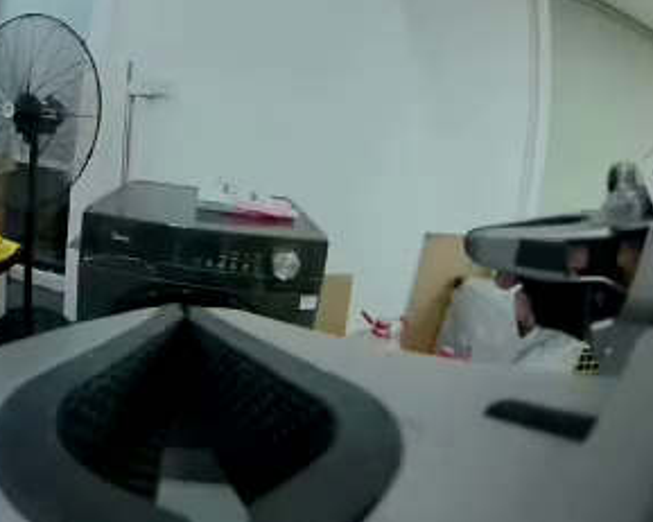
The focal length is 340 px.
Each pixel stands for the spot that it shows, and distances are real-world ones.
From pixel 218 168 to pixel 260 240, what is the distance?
2.554ft

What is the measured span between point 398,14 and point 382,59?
0.243 metres

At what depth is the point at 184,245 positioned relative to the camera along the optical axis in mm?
733

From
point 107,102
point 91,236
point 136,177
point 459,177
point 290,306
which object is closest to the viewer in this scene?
point 91,236

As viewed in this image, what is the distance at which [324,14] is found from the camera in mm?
1299

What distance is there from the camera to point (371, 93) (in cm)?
148.9

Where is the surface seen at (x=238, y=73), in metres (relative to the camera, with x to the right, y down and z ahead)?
(-0.334, -0.789, 1.280)

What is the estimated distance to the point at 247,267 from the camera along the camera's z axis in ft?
2.599

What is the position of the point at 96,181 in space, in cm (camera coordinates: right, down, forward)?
(-98.1, -29.7, 122.9)

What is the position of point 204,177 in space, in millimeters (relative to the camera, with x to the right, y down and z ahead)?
(-517, -350, 1402)

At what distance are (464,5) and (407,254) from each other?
1.264m

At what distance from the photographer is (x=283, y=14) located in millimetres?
1245

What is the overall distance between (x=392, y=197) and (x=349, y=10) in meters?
0.890

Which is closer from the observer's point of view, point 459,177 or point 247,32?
point 247,32

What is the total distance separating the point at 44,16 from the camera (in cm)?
71.6

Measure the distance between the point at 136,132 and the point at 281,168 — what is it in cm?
67.4

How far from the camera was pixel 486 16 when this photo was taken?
1.546 metres

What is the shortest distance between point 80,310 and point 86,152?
0.827 m

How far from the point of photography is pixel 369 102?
1500 mm

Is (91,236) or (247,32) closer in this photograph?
(91,236)

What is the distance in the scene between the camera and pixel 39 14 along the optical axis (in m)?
0.699

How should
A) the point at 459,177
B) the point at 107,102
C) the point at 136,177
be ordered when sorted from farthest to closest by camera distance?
the point at 459,177, the point at 136,177, the point at 107,102

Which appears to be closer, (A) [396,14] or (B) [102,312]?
(B) [102,312]
